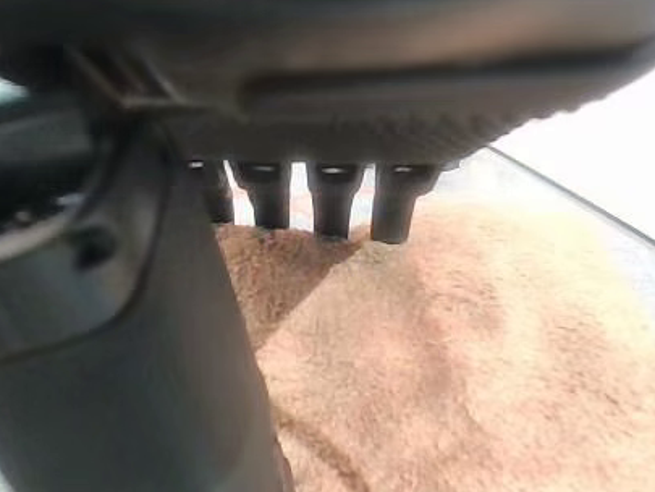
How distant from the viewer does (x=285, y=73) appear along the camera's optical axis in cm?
5.7

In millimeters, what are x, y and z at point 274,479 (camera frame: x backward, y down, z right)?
(-85, 42, -10)

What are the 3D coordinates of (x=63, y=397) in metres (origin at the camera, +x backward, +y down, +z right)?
(-0.054, 0.018, -0.031)

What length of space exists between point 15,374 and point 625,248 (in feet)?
0.859

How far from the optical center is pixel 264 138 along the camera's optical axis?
0.081 metres

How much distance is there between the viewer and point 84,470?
0.059 m

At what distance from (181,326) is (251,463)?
0.098 ft

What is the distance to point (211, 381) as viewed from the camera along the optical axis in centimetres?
6.5

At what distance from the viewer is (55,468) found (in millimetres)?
58

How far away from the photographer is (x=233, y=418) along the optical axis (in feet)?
0.230

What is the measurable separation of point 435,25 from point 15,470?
0.073 metres

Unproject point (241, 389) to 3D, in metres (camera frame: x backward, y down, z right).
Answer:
(-0.073, 0.022, -0.013)

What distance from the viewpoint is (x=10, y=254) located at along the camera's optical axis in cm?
4.7

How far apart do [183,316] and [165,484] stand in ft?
0.081

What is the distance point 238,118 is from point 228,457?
49mm

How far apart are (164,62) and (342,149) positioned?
0.041 m

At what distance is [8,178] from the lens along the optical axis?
5.3cm

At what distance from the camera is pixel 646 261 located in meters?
0.239
